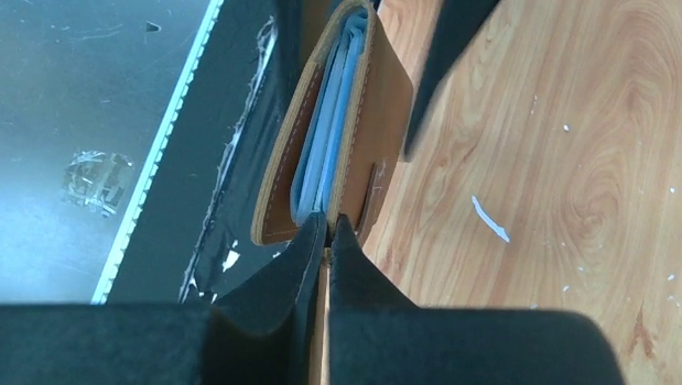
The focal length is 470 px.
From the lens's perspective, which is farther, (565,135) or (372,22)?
(565,135)

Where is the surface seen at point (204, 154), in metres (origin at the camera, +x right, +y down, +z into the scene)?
(-0.097, -0.028, 0.339)

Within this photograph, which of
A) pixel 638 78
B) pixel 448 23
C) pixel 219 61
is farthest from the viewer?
pixel 219 61

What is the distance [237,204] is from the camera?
328mm

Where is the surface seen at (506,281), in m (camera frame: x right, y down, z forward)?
(0.096, 0.051, 0.277)

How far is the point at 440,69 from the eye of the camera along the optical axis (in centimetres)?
13.2

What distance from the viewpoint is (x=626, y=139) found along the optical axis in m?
0.27

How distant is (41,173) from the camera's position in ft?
1.22

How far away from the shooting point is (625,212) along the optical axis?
26.8 cm

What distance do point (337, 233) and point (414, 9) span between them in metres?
0.25

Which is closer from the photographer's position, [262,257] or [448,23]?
[448,23]

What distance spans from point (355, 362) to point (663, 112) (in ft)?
1.02

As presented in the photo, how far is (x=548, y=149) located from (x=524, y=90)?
4.0cm

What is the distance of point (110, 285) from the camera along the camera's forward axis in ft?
1.11

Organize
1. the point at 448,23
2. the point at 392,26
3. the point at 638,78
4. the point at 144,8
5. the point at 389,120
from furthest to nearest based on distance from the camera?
the point at 144,8
the point at 392,26
the point at 638,78
the point at 389,120
the point at 448,23

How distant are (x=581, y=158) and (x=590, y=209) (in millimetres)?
31

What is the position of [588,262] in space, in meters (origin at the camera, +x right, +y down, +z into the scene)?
(0.141, 0.039, 0.268)

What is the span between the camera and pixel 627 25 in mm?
285

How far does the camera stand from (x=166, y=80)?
359mm

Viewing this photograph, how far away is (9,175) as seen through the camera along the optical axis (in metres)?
0.38

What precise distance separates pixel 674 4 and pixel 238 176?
30.1cm

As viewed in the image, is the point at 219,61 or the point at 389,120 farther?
the point at 219,61

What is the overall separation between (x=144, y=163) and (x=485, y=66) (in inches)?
9.88
